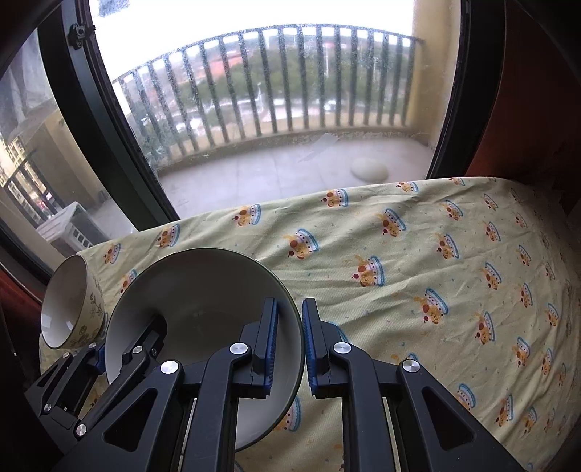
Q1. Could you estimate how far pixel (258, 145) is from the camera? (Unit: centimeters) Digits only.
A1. 42.1

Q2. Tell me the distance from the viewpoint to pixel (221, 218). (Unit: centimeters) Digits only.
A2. 28.7

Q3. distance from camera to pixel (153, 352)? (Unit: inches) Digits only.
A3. 4.2

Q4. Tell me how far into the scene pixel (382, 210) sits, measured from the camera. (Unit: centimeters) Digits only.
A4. 26.5

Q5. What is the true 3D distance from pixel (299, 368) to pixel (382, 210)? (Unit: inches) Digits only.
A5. 9.1

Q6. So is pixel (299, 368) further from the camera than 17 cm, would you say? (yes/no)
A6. No

